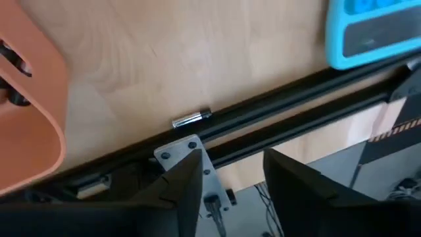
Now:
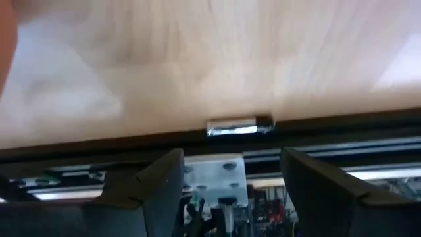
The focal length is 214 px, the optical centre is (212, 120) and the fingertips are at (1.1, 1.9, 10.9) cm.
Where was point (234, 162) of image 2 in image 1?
[194, 139]
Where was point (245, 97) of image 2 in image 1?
[188, 97]
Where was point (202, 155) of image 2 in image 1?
[173, 141]
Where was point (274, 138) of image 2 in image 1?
[214, 119]
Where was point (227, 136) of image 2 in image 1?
[186, 125]
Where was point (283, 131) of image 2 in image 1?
[218, 114]
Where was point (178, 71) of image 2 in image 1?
[146, 87]
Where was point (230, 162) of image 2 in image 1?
[192, 141]
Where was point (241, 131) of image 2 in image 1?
[193, 120]
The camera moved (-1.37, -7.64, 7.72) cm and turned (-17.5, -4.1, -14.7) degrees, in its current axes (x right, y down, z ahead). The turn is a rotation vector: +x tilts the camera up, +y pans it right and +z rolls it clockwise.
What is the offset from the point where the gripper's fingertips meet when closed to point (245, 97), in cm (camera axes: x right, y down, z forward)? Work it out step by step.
In image 1: (188, 97)
Lens distortion: small
With the camera's turn undone = (188, 97) rotated by (17.5, 4.1, 14.7) degrees = (218, 23)
Parallax in y = 23 − 97 = -74 px
Pixels from centre = 23 − 120 = -97 px
Depth = (focal length × move down − pixels from centre × move ahead) / parallax = (214 × (-7.64) − (-97) × 7.72) / (-74) = (-1634.96 − (-748.84)) / (-74) = -886.12 / (-74) = 12.0 cm
Right of the camera = (x − centre x) × depth / focal length = (245 − 212) × 12.0 / 214 = 1.9 cm
Down from the camera = (y − centre y) × depth / focal length = (97 − 120) × 12.0 / 214 = -1.3 cm
Offset = (right, down, depth) − fingertips = (1.9, -1.3, 12.0) − (1.1, 1.9, 10.9) = (0.8, -3.2, 1.1) cm
If I closed now, would that point be between the fingertips? no
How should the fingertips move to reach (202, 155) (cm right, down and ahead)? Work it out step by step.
In image 1: (173, 141)
Lens distortion: small
With the camera's turn undone = (173, 141) rotated by (17.5, 4.1, 14.7) degrees = (192, 67)
Parallax in y = 67 − 155 = -88 px
Pixels from centre = 67 − 120 = -53 px
Depth = (focal length × move down − pixels from centre × move ahead) / parallax = (214 × (-7.64) − (-53) × 7.72) / (-88) = (-1634.96 − (-409.16)) / (-88) = -1225.8 / (-88) = 13.9 cm
Right of the camera = (x − centre x) × depth / focal length = (202 − 212) × 13.9 / 214 = -0.6 cm
Down from the camera = (y − centre y) × depth / focal length = (155 − 120) × 13.9 / 214 = 2.3 cm
Offset = (right, down, depth) − fingertips = (-0.6, 2.3, 13.9) − (1.1, 1.9, 10.9) = (-1.7, 0.4, 3.0) cm
If I closed now, would that point be between the fingertips? no
